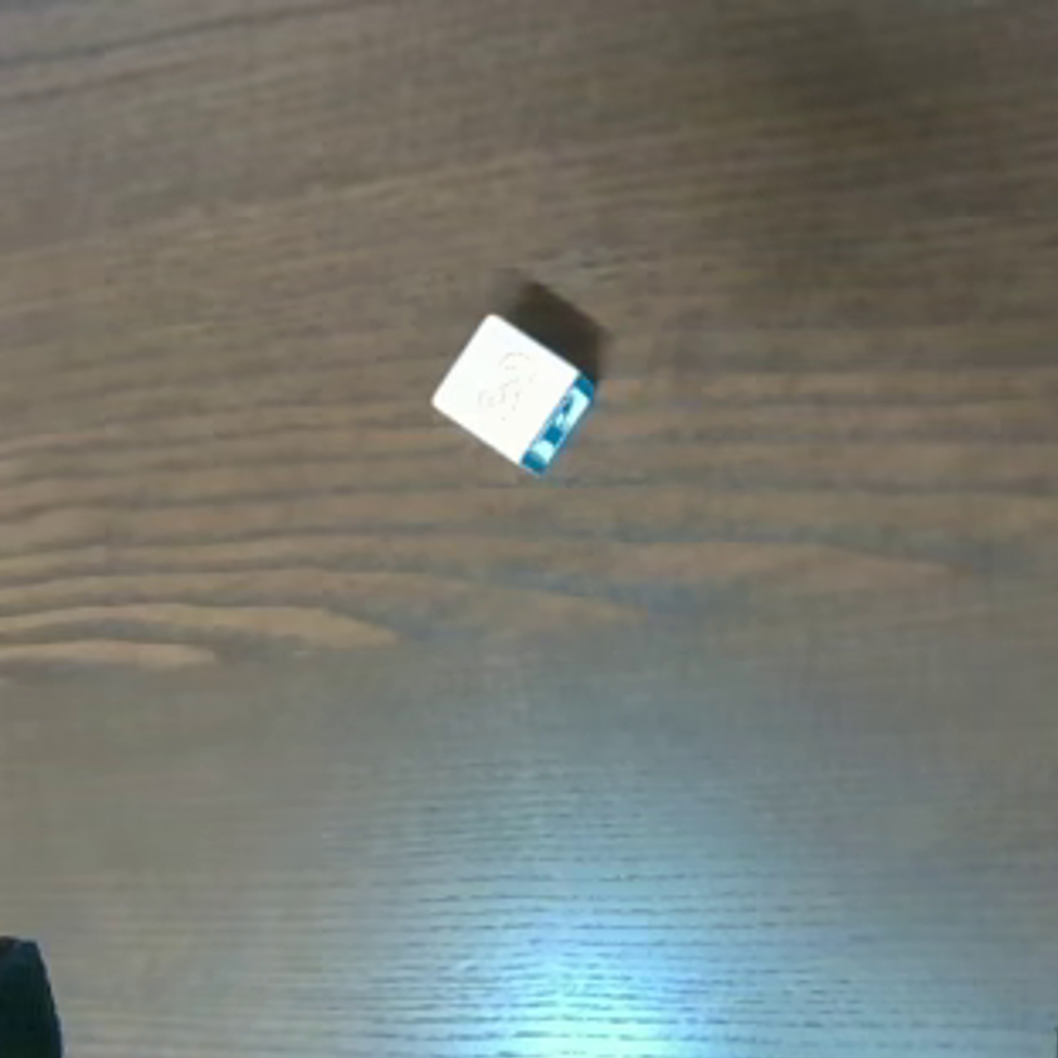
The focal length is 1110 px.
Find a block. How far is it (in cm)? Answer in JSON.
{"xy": [513, 395], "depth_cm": 29.6}
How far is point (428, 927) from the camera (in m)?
0.334
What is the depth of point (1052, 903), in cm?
29.7
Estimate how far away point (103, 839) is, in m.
0.357
